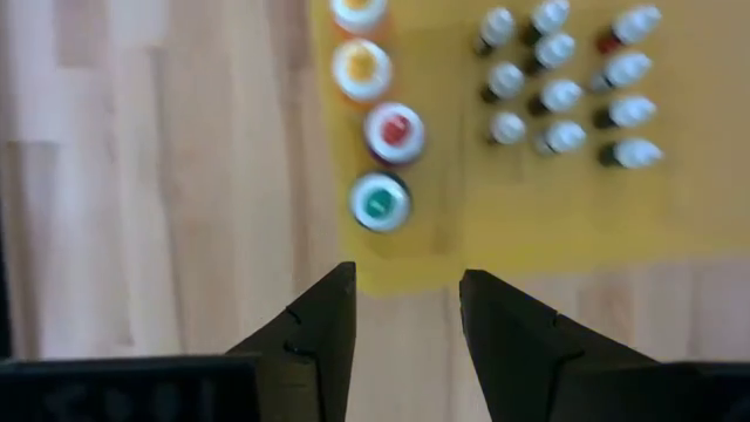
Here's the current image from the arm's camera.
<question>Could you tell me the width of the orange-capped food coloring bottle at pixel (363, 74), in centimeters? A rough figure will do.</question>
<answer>I'd estimate 3 centimeters.</answer>
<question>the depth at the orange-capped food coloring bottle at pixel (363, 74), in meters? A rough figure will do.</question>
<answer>Approximately 0.19 meters.</answer>
